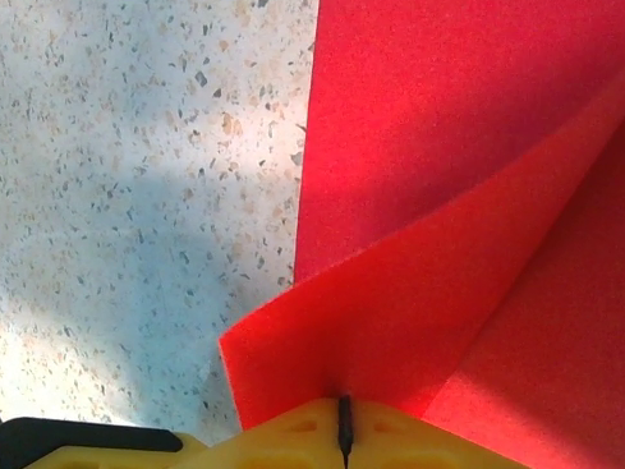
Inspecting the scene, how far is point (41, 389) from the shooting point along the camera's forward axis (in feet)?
0.738

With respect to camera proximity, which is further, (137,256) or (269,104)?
(137,256)

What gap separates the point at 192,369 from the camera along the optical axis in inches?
6.21

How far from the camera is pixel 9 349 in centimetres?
24.0

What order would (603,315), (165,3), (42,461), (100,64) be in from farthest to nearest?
(100,64), (165,3), (42,461), (603,315)

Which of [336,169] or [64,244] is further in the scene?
[64,244]

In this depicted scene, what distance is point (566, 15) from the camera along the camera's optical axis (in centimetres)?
8.0

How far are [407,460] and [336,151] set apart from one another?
0.221ft

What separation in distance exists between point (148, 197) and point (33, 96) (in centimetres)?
7.8

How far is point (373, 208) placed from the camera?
108 millimetres

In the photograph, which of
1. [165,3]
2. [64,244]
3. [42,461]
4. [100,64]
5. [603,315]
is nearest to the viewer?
[603,315]

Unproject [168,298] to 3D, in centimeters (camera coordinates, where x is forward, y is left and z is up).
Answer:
(16.0, 4.5, -2.0)

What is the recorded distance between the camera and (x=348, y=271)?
0.083 metres

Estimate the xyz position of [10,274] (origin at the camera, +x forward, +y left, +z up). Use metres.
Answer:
(0.229, 0.134, -0.018)

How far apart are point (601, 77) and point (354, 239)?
2.27 inches

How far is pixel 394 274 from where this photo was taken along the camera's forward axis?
79 mm

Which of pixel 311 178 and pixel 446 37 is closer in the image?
pixel 446 37

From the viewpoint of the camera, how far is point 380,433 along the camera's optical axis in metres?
0.075

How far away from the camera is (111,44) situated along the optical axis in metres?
0.162

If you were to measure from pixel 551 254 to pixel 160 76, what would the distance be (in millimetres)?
118

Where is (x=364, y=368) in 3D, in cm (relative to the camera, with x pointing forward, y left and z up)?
(8.8, -0.9, -2.4)

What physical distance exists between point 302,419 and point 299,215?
5.5 cm
